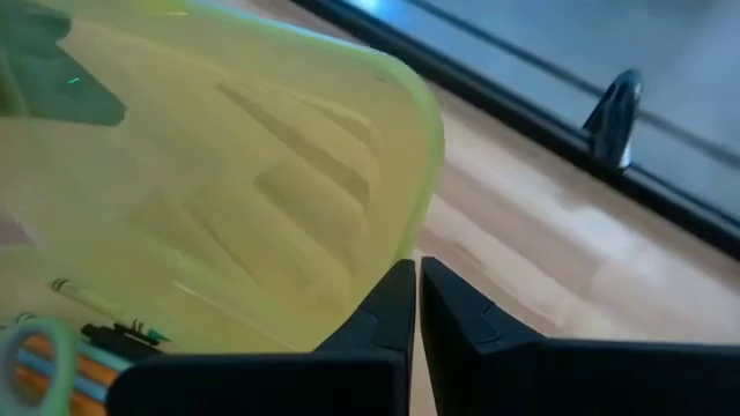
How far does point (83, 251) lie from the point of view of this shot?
23.1 cm

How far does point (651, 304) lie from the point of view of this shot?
23.9 cm

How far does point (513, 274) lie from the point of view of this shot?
24.8 cm

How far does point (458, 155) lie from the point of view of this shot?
30.3 cm

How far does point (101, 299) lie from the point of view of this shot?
21.7 cm

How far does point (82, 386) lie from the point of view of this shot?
19.4 cm

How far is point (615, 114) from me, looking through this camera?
27.4 cm

